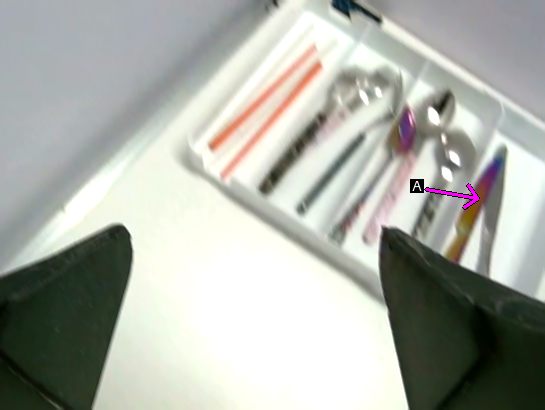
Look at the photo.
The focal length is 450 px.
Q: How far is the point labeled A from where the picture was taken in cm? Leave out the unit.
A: 49.6
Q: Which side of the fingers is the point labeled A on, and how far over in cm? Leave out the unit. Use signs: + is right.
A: +23.6
